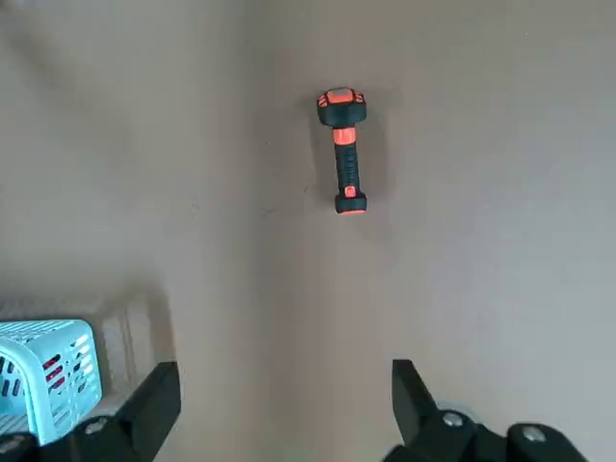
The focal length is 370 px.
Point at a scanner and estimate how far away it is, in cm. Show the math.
Location: (349, 159)
Edge pixels: (339, 88), (354, 213)
Size in pixels = √((354 − 339)² + (213 − 88)²) = 126 px
True size ≈ 18.6 cm
Distance from the camera = focal length × true size ÷ size in pixels = 370 × 18.6 ÷ 126 = 54.6 cm
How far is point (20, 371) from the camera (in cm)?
49.7
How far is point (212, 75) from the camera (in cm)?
59.9
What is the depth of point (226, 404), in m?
0.696
